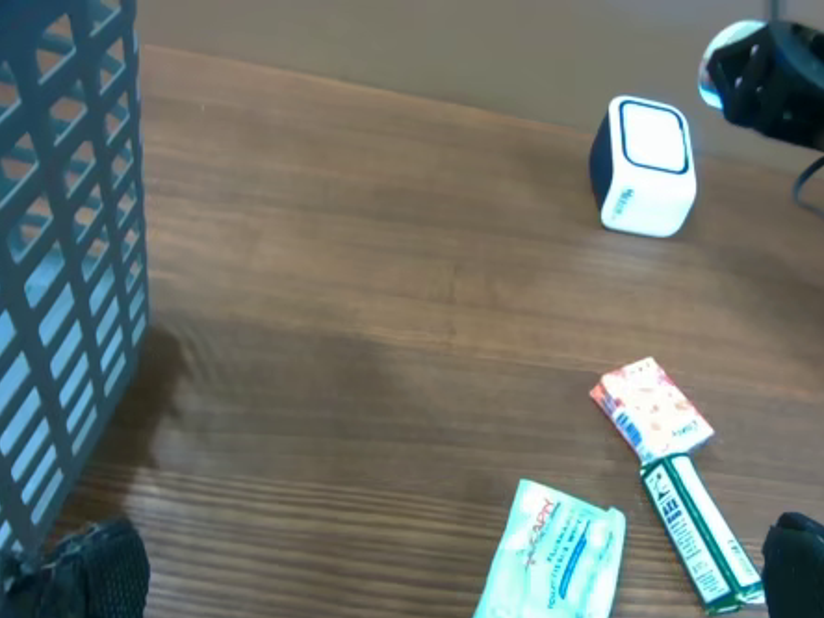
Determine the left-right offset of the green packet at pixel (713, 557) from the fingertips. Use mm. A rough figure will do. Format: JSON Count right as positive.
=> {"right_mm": 154}
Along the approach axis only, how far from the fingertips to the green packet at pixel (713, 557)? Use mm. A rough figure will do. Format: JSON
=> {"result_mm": 196}
